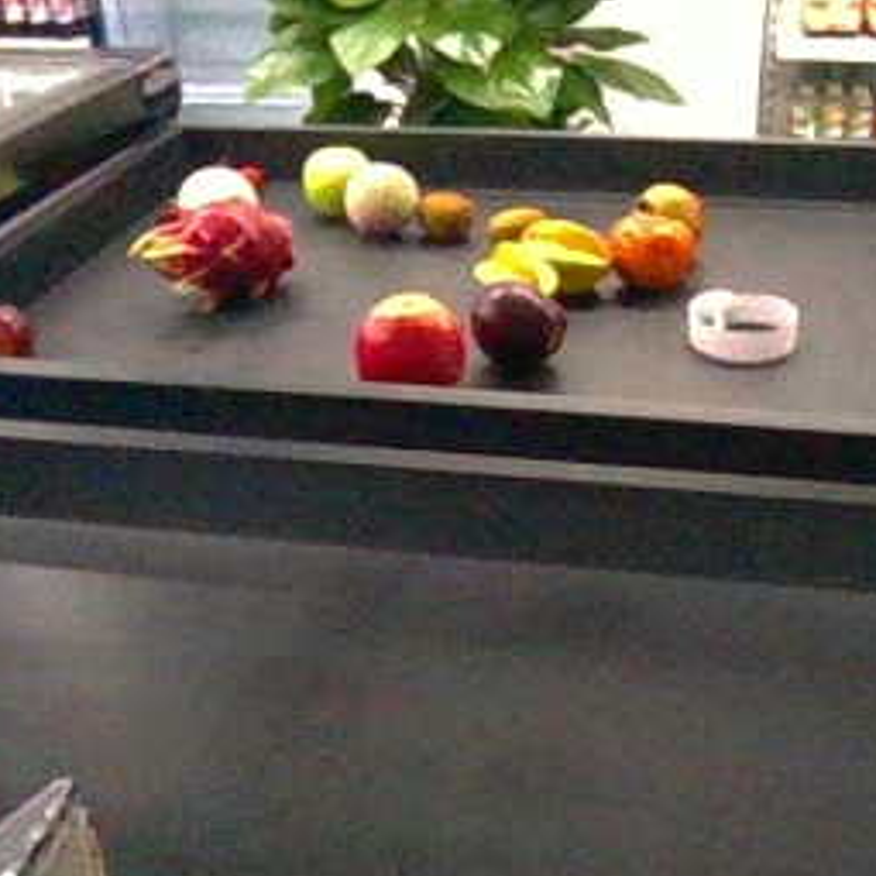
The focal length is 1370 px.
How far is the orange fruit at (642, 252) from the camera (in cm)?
130.6
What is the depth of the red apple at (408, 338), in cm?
112.1
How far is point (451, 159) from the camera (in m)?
1.611
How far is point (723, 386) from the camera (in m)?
1.149
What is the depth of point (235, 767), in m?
0.760
